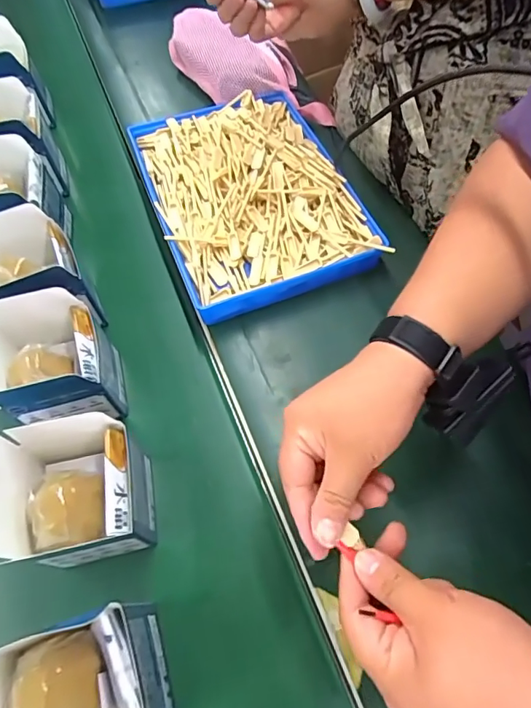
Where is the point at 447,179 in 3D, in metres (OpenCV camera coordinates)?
(0.210, -0.202, 0.513)

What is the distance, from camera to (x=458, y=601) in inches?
10.89

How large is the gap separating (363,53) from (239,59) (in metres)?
0.18

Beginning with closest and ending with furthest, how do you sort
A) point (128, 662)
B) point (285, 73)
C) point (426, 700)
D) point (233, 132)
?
point (426, 700) < point (128, 662) < point (233, 132) < point (285, 73)

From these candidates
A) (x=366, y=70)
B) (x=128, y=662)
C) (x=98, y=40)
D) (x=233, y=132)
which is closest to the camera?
(x=128, y=662)

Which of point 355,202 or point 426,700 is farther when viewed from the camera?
point 355,202

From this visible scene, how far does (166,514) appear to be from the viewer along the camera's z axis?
1.477ft

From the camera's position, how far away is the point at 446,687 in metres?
0.26

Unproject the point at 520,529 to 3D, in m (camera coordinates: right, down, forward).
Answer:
(0.227, 0.153, 0.429)

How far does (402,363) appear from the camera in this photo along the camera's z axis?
31.7 cm

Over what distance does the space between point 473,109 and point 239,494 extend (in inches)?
17.81

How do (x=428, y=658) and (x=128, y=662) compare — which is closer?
(x=428, y=658)

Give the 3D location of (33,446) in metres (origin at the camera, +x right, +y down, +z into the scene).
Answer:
(-0.181, 0.069, 0.391)

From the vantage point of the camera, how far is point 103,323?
20.81 inches

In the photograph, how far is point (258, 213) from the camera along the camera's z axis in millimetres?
553

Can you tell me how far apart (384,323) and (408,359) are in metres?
0.04

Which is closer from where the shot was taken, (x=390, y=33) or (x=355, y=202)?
(x=390, y=33)

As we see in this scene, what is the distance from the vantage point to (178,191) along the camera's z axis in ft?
1.87

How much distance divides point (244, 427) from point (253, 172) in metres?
0.30

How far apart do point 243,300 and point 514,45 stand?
1.193 ft

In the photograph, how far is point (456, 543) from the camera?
17.13 inches

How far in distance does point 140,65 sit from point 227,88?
20.6cm

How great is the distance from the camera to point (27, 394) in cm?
38.4
